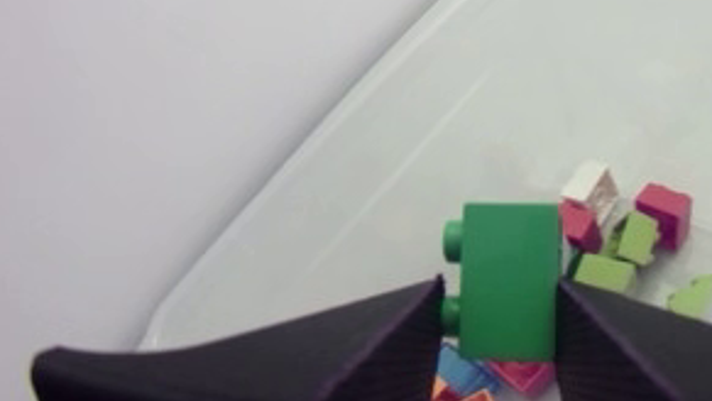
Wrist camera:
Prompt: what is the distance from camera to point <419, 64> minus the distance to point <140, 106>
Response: About -20.9cm.

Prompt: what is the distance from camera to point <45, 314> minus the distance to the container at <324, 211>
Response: About 20.1cm.

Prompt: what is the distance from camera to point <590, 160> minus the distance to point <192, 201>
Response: About -18.5cm.

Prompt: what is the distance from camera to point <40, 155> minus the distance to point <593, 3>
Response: About 17.3cm.

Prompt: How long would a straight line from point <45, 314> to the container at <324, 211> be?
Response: Roughly 36.5cm.

